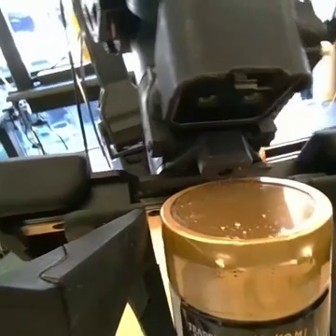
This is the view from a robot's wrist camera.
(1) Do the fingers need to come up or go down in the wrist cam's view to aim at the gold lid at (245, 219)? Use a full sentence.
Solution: In the gripper's camera frame, the direction toward the gold lid at (245, 219) is up.
